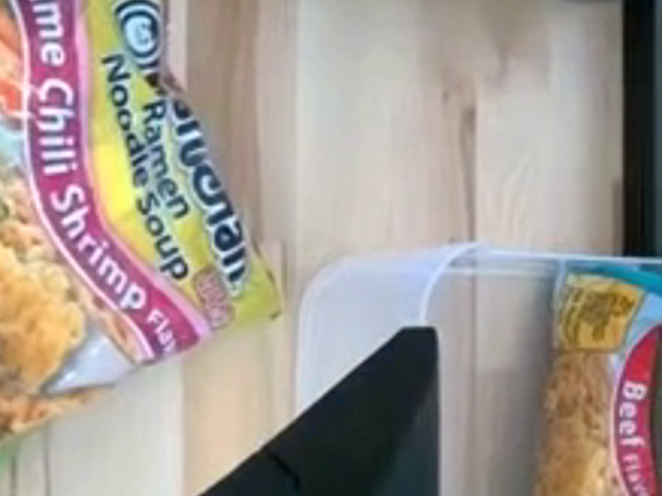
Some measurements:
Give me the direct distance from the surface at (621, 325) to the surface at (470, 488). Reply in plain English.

Measured in 3D, the distance from the surface at (621, 325) to the surface at (470, 488) is 3.7 inches.

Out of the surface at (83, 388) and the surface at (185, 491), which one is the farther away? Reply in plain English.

In this photo, of the surface at (83, 388) and the surface at (185, 491), the more distant one is the surface at (185, 491).

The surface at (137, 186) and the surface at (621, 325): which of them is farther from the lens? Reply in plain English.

Of the two, the surface at (137, 186) and the surface at (621, 325), the farther is the surface at (621, 325).

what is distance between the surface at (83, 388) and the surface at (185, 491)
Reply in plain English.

Measured in 3D, the distance from the surface at (83, 388) to the surface at (185, 491) is 3.0 inches.

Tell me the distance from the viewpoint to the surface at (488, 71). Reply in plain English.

The depth at the surface at (488, 71) is 16.3 inches.

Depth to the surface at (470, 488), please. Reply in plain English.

By my estimate, the surface at (470, 488) is 16.3 inches from the camera.

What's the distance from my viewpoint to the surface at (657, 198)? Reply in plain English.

The surface at (657, 198) sits 17.7 inches from the camera.

